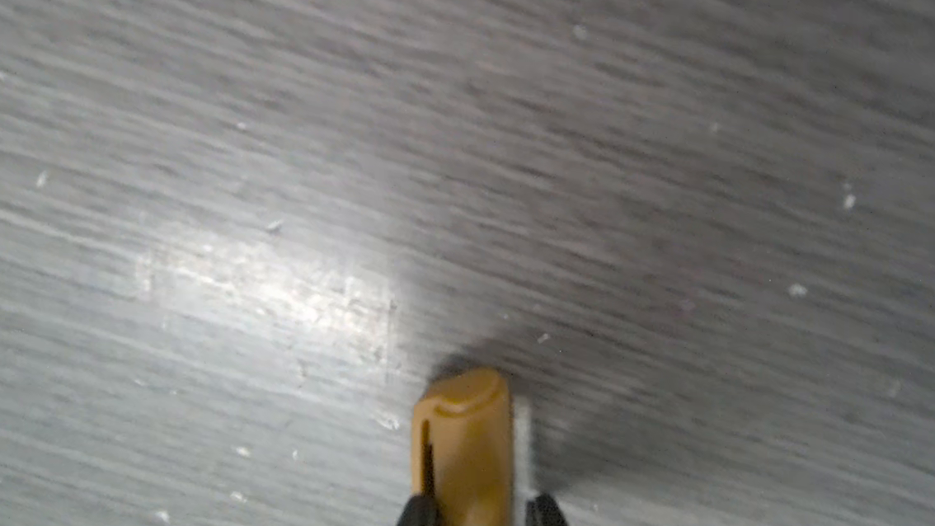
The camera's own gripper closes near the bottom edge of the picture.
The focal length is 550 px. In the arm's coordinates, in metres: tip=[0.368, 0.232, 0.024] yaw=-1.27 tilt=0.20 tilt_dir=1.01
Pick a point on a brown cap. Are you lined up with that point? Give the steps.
Brown cap: pixel (469, 434)
Spot straight below the gripper: (477, 522)
Offset right in the picture ≈ -0.001 m
Offset up in the picture ≈ 0.019 m
Picture right, in the arm's axes = (cos(yaw), sin(yaw)) = (cos(-1.27), sin(-1.27)) = (0.296, -0.955)
Picture up, in the arm's axes = (-sin(yaw), cos(yaw)) = (0.955, 0.296)
Move = offset right * picture right + offset up * picture up = -0.001 * (0.296, -0.955) + 0.019 * (0.955, 0.296) = (0.018, 0.007) m
Target = tip + move = (0.368, 0.232) + (0.018, 0.007) = (0.386, 0.239) m
Distance to move = sqrt(0.018^2 + 0.007^2) = 0.019 m
Lined up (within 0.02 m)? 0.019 < 0.02, so yes
